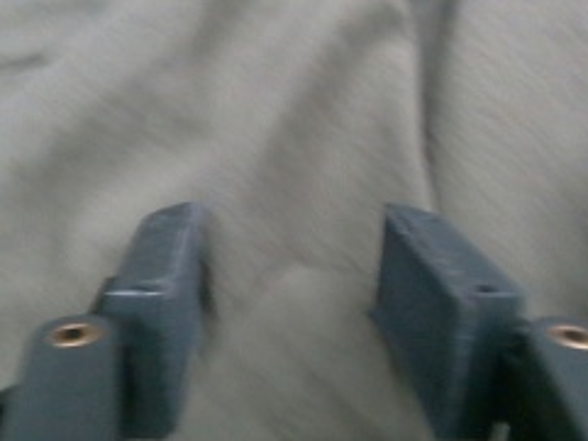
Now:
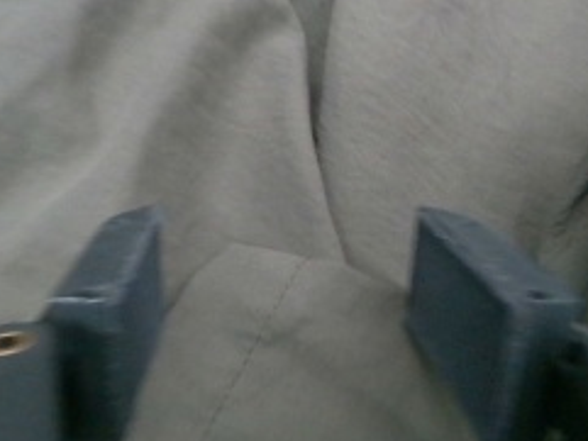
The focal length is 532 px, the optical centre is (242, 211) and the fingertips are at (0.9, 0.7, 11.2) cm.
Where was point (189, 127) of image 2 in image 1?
[307, 127]
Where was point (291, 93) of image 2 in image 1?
[402, 106]
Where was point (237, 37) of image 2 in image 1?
[357, 40]
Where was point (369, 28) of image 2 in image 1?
[492, 46]
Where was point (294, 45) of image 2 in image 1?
[405, 55]
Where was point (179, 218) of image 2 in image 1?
[280, 218]
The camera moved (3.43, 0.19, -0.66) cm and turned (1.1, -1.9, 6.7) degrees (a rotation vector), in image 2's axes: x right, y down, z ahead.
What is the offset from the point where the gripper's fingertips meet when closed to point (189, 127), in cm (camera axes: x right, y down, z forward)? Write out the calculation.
Same point in image 1: (307, 127)
Lens distortion: small
With the camera's turn undone = (307, 127) rotated by (-1.1, 1.9, -6.7) degrees = (315, 129)
Shift in x = 315 − 189 = 126 px
Pixels from centre = 315 − 242 = 73 px
Depth = (focal length × move right − pixels from centre × move ahead) ÷ shift = (532 × 3.43 − 73 × (-0.66)) ÷ 126 = (1824.76 − (-48.18)) ÷ 126 = 1872.94 ÷ 126 = 14.9 cm
Right of the camera = (x − centre x) × depth ÷ focal length = (189 − 242) × 14.9 ÷ 532 = -1.5 cm
Down from the camera = (y − centre y) × depth ÷ focal length = (127 − 211) × 14.9 ÷ 532 = -2.4 cm
Offset = (right, down, depth) − fingertips = (-1.5, -2.4, 14.9) − (0.9, 0.7, 11.2) = (-2.4, -3.1, 3.7) cm
Between the fingers? no
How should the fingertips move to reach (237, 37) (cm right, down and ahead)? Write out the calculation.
Same point in image 1: (357, 40)
Lens distortion: small
With the camera's turn undone = (357, 40) rotated by (-1.1, 1.9, -6.7) degrees = (355, 37)
Shift in x = 355 − 237 = 118 px
Pixels from centre = 355 − 242 = 113 px
Depth = (focal length × move right − pixels from centre × move ahead) ÷ shift = (532 × 3.43 − 113 × (-0.66)) ÷ 118 = (1824.76 − (-74.58)) ÷ 118 = 1899.34 ÷ 118 = 16.1 cm
Right of the camera = (x − centre x) × depth ÷ focal length = (237 − 242) × 16.1 ÷ 532 = -0.2 cm
Down from the camera = (y − centre y) × depth ÷ focal length = (37 − 211) × 16.1 ÷ 532 = -5.3 cm
Offset = (right, down, depth) − fingertips = (-0.2, -5.3, 16.1) − (0.9, 0.7, 11.2) = (-1.1, -6.0, 4.9) cm
Between the fingers? no
